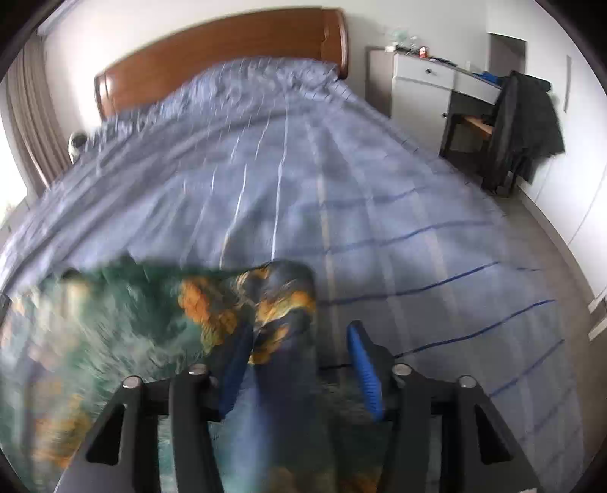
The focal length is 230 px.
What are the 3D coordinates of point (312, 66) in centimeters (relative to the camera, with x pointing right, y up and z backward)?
(6.3, 93.5, -82.5)

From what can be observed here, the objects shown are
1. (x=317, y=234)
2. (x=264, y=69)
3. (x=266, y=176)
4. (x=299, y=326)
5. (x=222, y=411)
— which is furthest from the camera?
(x=264, y=69)

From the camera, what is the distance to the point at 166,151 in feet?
1.50

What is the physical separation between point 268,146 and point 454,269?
0.35 metres

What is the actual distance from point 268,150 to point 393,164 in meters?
0.20

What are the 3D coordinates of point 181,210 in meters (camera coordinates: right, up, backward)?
(-0.146, 0.065, -0.262)

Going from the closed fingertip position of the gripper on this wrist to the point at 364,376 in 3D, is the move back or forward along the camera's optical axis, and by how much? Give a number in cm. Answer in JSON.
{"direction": "back", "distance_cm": 4.8}

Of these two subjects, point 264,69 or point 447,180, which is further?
point 264,69

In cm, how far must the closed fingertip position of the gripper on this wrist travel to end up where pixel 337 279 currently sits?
5.5

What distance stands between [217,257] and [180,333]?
0.10 meters

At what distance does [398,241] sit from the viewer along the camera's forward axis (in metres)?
0.18

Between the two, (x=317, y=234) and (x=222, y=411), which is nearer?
(x=222, y=411)

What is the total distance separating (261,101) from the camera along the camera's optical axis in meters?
0.71

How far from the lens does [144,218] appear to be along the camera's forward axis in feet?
0.87

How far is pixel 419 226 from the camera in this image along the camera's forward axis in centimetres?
19.0

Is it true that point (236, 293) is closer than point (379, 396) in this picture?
No

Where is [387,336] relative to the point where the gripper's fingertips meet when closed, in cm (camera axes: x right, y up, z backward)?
(5.7, -1.2, -1.1)

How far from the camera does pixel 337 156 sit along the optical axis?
0.31 metres

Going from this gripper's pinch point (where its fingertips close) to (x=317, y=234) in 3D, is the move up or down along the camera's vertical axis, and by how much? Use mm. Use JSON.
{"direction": "up", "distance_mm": 60}

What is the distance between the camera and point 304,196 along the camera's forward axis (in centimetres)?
23.5

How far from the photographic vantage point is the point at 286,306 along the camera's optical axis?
0.11 metres

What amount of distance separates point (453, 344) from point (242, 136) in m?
0.50

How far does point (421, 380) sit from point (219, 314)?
103mm

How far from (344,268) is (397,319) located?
5.4 centimetres

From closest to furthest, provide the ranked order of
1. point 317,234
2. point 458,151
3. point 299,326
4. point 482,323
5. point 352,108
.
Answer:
point 299,326, point 482,323, point 317,234, point 352,108, point 458,151

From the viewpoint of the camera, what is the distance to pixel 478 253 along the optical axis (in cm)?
16.1

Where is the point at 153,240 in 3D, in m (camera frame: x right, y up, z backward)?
(-0.167, 0.026, -0.231)
